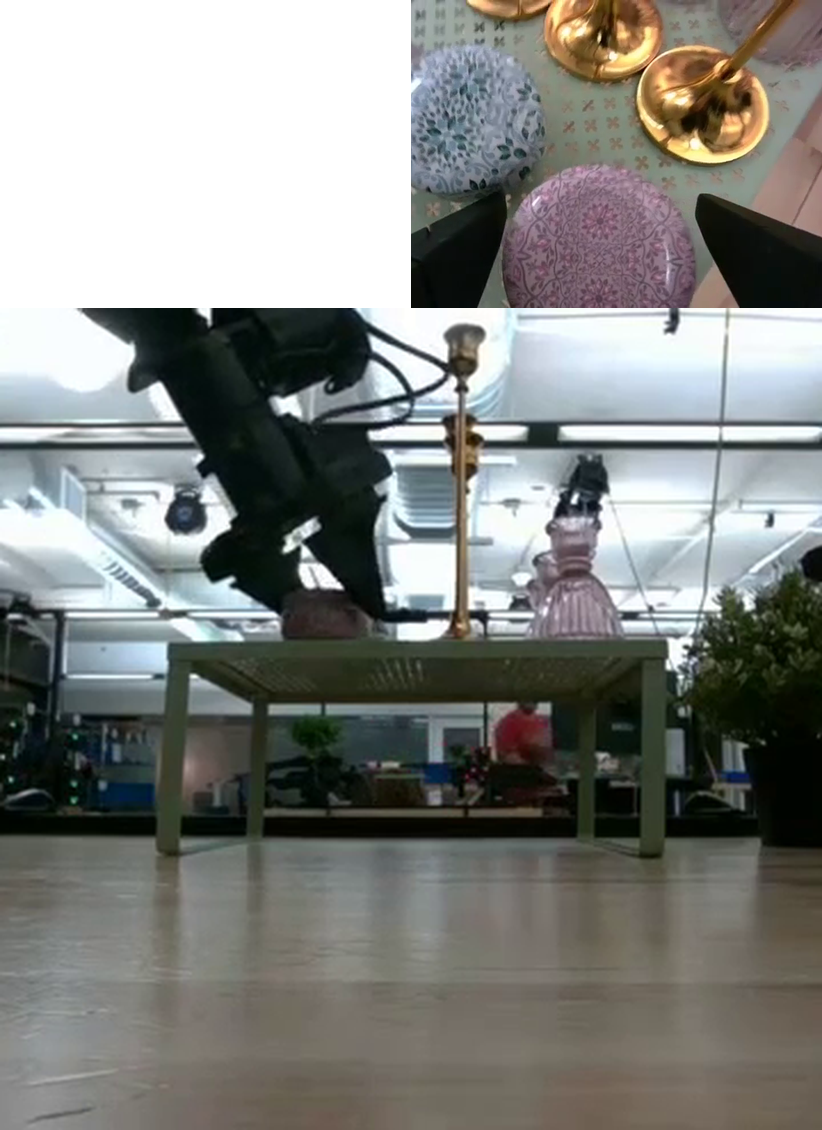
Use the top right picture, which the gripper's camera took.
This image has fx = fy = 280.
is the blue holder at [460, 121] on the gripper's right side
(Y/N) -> N
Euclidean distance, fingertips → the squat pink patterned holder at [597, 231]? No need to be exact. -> About 1 in straight-line.
